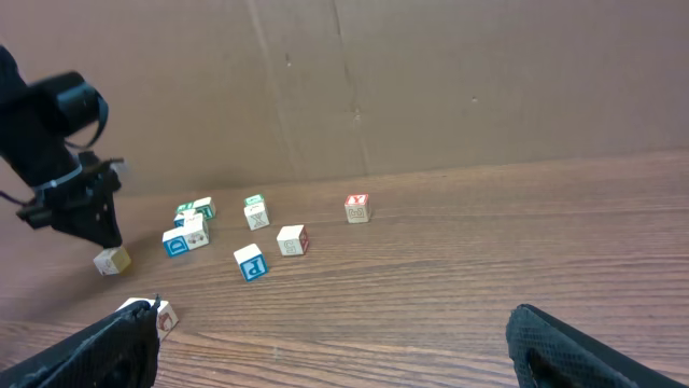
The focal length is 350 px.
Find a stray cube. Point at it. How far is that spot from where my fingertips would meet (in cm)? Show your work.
Where the fingertips would meet: pixel (340, 320), depth ≈ 9.5 cm
Stray cube: pixel (250, 259), depth ≈ 42.8 cm
Ahead = object depth - fingertip depth = 42.8 - 9.5 = 33.3 cm
Right of the fingertips ≈ -11.2 cm
Down from the fingertips ≈ 4.7 cm
Distance = √(ahead² + right² + down²) = √(33.3² + (-11.2)² + 4.7²) = 35.4 cm
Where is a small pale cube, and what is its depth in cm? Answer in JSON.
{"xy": [113, 260], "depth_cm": 50.7}
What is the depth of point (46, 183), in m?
0.407
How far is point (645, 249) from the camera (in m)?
0.341
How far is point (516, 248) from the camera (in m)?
0.383
